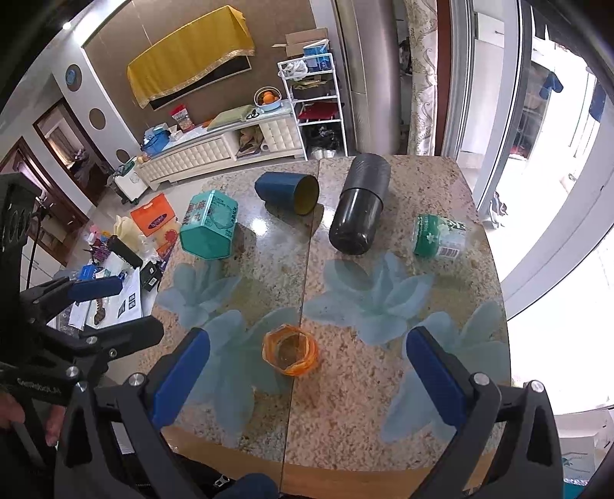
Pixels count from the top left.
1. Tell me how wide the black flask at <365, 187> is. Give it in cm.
7
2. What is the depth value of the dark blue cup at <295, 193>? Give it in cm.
39
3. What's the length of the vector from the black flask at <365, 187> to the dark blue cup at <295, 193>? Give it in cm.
12
